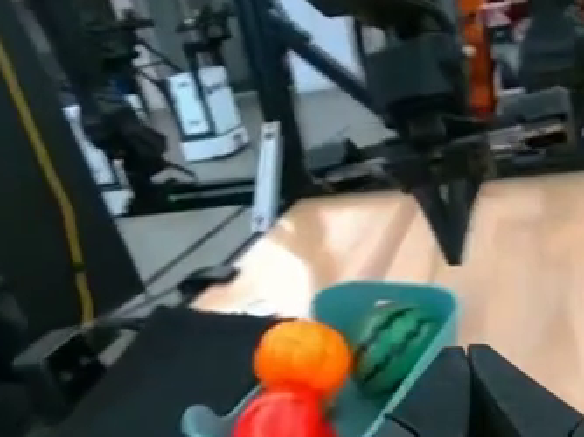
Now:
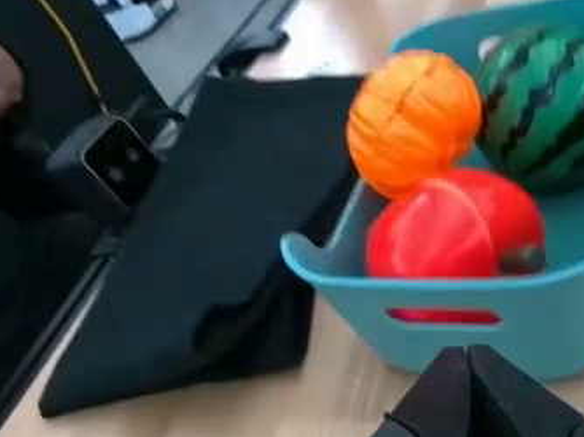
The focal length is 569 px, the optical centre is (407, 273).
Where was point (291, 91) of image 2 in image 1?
[222, 323]
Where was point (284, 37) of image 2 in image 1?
[235, 272]
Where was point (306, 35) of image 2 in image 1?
[254, 272]
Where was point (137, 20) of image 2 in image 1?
hidden
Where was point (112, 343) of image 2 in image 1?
out of view
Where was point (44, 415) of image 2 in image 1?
out of view
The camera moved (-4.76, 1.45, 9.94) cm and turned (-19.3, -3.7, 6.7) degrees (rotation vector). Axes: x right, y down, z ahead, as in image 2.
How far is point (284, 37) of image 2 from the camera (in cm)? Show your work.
In image 1: (235, 272)
Lens distortion: small
With the camera's turn undone = (235, 272) rotated by (19.3, 3.7, -6.7) degrees = (256, 94)
Shift in y = 94 − 37 = 57 px
Pixels from centre = 94 − 273 = -179 px
Depth = (focal length × move down − pixels from centre × move ahead) ÷ shift = (569 × 1.45 − (-179) × 9.94) ÷ 57 = (825.05 − (-1779.26)) ÷ 57 = 2604.31 ÷ 57 = 45.7 cm
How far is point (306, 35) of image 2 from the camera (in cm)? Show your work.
In image 1: (254, 272)
Lens distortion: small
With the camera's turn undone = (254, 272) rotated by (19.3, 3.7, -6.7) degrees = (275, 92)
Shift in y = 92 − 35 = 57 px
Pixels from centre = 92 − 273 = -181 px
Depth = (focal length × move down − pixels from centre × move ahead) ÷ shift = (569 × 1.45 − (-181) × 9.94) ÷ 57 = (825.05 − (-1799.14)) ÷ 57 = 2624.19 ÷ 57 = 46.0 cm
